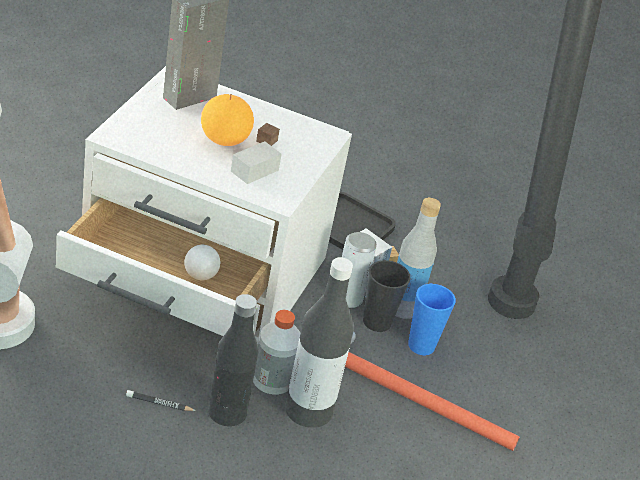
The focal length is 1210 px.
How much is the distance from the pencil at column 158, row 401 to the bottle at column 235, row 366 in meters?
0.16 metres.

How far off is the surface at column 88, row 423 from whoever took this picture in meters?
1.80 metres.

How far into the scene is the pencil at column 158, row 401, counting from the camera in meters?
1.85 metres.

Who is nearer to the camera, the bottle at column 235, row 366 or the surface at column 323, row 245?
The bottle at column 235, row 366.

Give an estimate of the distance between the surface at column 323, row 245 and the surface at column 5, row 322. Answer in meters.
0.57 metres.

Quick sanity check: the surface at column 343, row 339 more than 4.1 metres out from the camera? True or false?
False.

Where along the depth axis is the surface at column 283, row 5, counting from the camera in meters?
2.90 metres.

